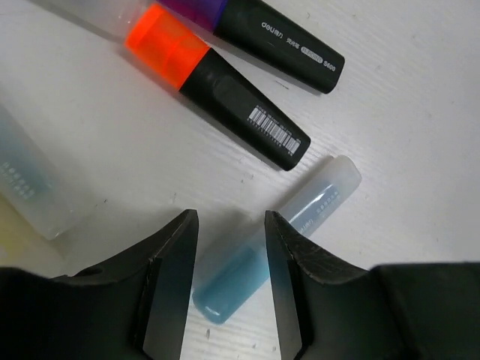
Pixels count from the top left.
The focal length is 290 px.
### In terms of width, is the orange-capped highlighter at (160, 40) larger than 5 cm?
No.

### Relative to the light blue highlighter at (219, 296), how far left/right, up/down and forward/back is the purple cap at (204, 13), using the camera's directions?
0.6 cm left, 14.0 cm up, 1.0 cm back.

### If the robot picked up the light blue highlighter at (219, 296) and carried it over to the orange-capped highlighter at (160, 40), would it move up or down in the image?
Up.

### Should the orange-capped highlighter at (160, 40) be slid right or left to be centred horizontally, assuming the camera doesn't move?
Right.

